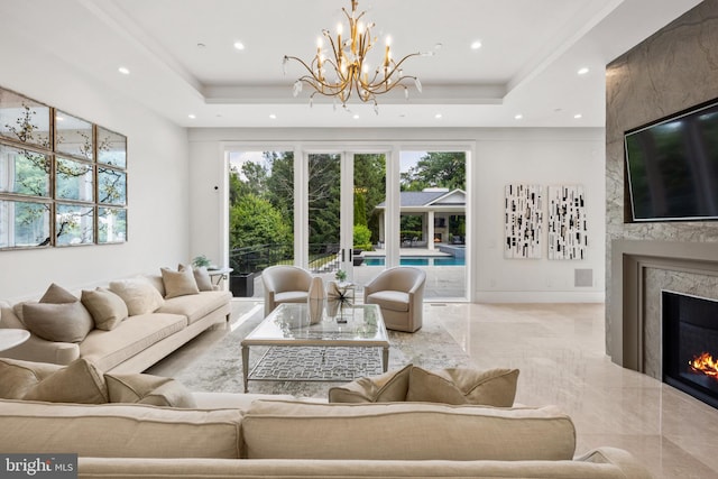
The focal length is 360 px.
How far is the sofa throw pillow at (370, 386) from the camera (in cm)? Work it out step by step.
Edges: (329, 402), (409, 380)
True span ~ 26.5 cm
Apparent span = sqrt((409 - 329)**2 + (402 - 380)**2) = 83 px
Distance = focal length * true span / apparent span = 360 * 26.5 / 83 = 114.9 cm
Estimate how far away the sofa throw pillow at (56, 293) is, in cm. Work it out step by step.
Edges: (41, 298), (78, 300)
True span ~ 29.2 cm
Apparent span = sqrt((78 - 41)**2 + (300 - 298)**2) = 37 px
Distance = focal length * true span / apparent span = 360 * 29.2 / 37 = 284.1 cm
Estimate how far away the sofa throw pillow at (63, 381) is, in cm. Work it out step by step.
Edges: (23, 395), (108, 398)
True span ~ 25.8 cm
Apparent span = sqrt((108 - 23)**2 + (398 - 395)**2) = 85 px
Distance = focal length * true span / apparent span = 360 * 25.8 / 85 = 109.3 cm
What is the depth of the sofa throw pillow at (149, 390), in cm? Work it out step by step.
Edges: (106, 387), (192, 393)
True span ~ 26.7 cm
Apparent span = sqrt((192 - 106)**2 + (393 - 387)**2) = 86 px
Distance = focal length * true span / apparent span = 360 * 26.7 / 86 = 111.8 cm
